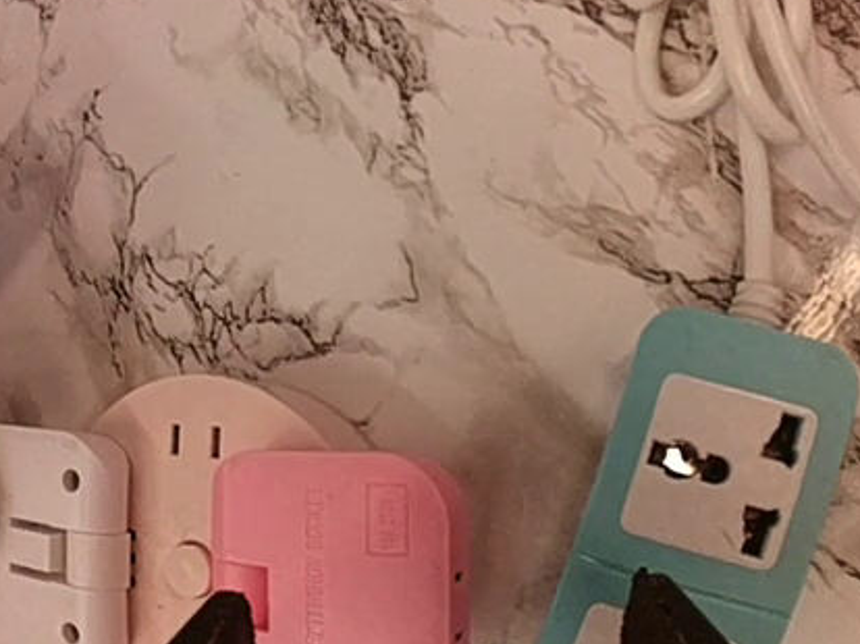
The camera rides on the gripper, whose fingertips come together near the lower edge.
Viewed through the wrist-mounted camera, the teal power strip located at [696, 352] is displaced vertically from the gripper's boresight by 0.4 inches up.
The distance from the fingertips to the pink adaptor located at [341, 543] is 1.8 inches.
To be in line with the teal power strip located at [696, 352], the fingertips should slide 2.2 inches right.
Along the camera's viewing axis, the teal power strip located at [696, 352] is 5.5 inches out.
